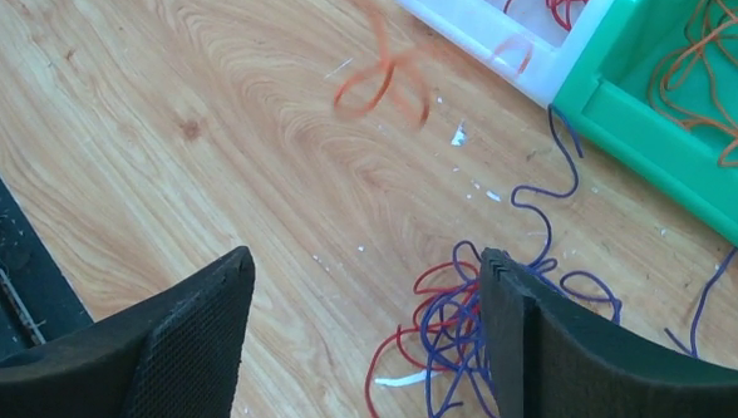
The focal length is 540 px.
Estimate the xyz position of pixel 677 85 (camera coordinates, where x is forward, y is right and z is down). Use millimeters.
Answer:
(287, 169, -68)

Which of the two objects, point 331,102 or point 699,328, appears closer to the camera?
point 699,328

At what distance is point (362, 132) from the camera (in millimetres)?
329

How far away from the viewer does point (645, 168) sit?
0.25 metres

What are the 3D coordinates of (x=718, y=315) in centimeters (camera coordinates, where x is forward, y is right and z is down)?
(25.4, 16.9, 5.2)

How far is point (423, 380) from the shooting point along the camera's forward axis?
27.1 cm

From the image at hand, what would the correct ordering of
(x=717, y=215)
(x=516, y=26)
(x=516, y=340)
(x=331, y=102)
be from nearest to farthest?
(x=516, y=340)
(x=717, y=215)
(x=516, y=26)
(x=331, y=102)

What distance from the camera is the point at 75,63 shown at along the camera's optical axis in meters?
0.40

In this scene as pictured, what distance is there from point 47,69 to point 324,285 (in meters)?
0.28

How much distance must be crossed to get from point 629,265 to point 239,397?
0.698 feet

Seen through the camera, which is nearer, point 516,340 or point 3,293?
point 516,340

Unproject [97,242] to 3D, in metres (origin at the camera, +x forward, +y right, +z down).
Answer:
(0.338, -0.167, 0.021)

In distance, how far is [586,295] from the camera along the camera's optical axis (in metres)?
0.27

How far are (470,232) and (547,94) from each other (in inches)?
3.29

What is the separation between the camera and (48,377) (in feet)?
0.20

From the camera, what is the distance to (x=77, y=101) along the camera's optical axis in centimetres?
38.4

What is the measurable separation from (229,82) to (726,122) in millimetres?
301

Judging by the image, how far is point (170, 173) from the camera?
0.35 meters

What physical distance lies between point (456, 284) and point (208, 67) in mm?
225

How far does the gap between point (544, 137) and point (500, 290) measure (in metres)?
0.21

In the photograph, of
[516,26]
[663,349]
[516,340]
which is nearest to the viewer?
[663,349]

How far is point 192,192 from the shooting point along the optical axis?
338 millimetres
